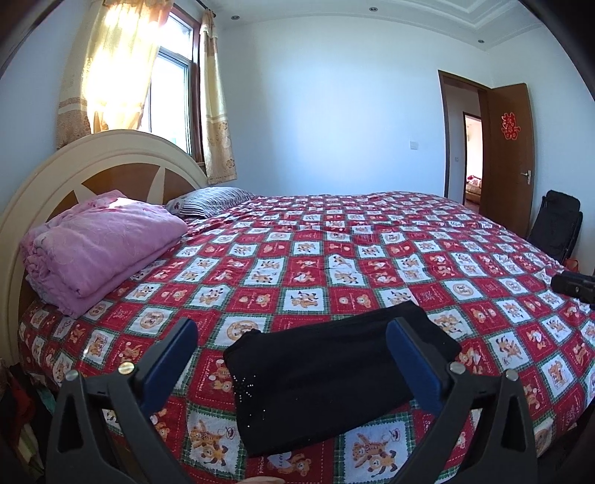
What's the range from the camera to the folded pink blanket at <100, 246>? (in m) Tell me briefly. Depth: 0.42 m.
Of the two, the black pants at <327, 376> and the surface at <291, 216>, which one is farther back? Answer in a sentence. I think the surface at <291, 216>.
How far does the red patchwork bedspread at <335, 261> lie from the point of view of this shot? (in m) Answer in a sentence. I'd estimate 0.57 m.
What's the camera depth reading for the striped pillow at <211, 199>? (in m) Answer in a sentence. Its depth is about 1.22 m.
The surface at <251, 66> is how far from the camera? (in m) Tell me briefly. Maybe 1.88 m.
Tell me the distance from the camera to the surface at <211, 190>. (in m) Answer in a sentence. The depth is 1.36 m.
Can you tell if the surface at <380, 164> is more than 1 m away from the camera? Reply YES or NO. YES
